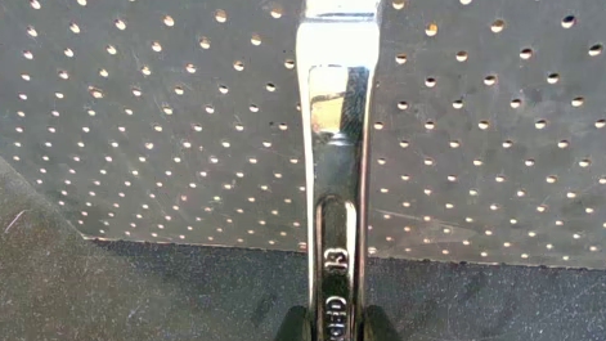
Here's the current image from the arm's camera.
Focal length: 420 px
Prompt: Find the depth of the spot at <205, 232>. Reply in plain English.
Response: The distance between the lens and the spot at <205, 232> is 34.0 cm.

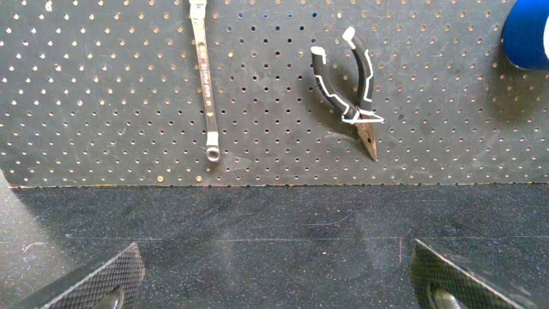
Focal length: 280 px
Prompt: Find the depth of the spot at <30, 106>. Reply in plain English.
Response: The distance between the lens and the spot at <30, 106> is 33.5 cm.

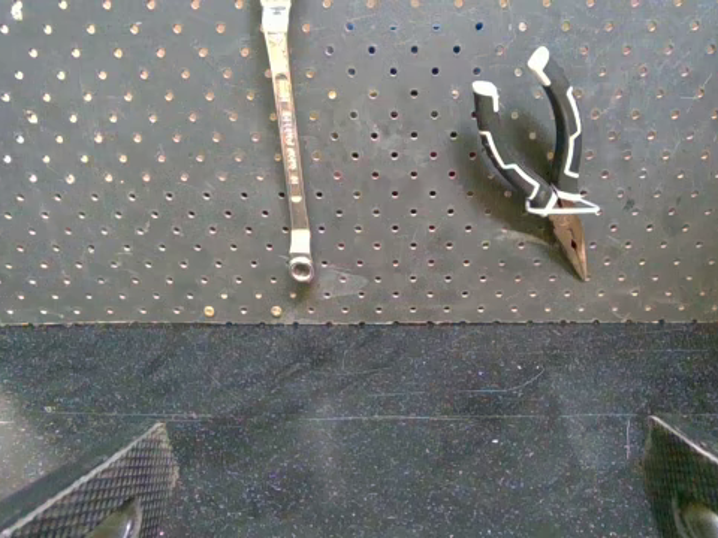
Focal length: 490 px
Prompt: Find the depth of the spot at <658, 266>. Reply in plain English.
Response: The distance between the lens and the spot at <658, 266> is 34.0 cm.

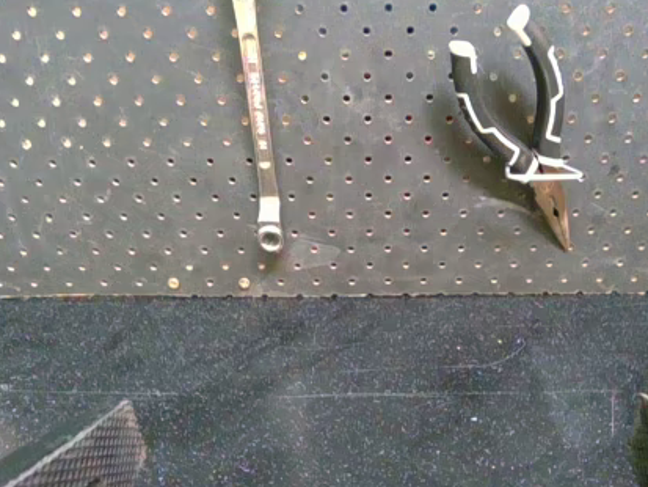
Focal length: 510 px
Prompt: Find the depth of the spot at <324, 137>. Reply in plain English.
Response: The distance between the lens and the spot at <324, 137> is 33.1 cm.

